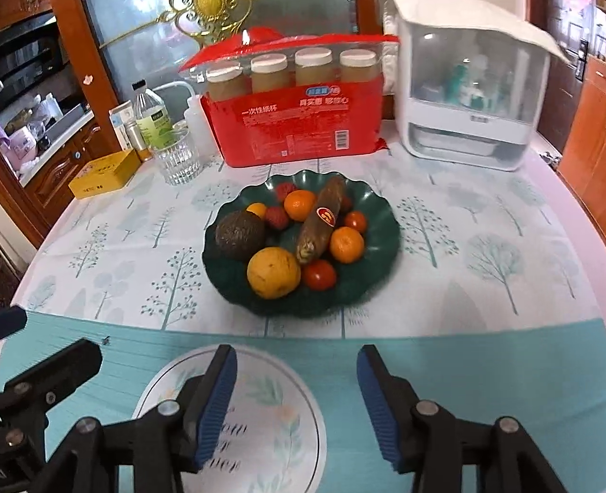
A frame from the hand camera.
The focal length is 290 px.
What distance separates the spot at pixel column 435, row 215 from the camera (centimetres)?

about 38.2 centimetres

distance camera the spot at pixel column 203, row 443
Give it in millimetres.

about 66 millimetres

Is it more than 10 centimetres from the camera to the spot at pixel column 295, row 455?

yep

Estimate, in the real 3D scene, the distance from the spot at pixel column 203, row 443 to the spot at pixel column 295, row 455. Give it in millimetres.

about 190 millimetres

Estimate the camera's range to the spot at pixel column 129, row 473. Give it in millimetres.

about 191 millimetres

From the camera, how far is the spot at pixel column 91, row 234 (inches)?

about 18.0 inches

